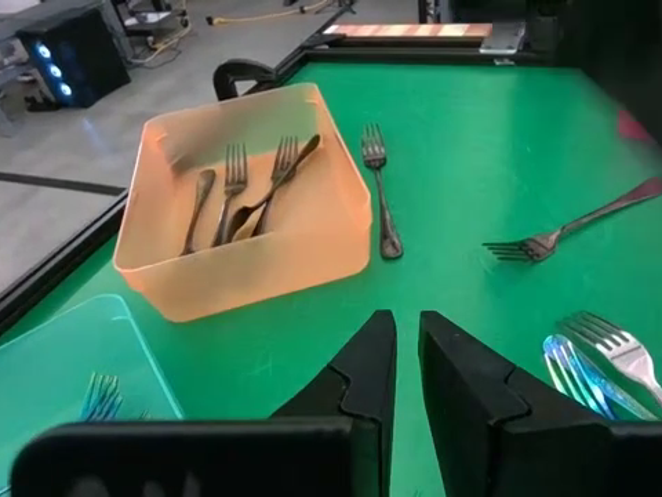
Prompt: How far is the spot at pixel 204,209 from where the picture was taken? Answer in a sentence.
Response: It's about 0.458 m away.

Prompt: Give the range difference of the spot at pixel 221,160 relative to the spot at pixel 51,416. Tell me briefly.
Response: 0.214 m farther.

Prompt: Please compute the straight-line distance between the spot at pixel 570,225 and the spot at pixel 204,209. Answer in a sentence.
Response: The distance is about 0.340 m.

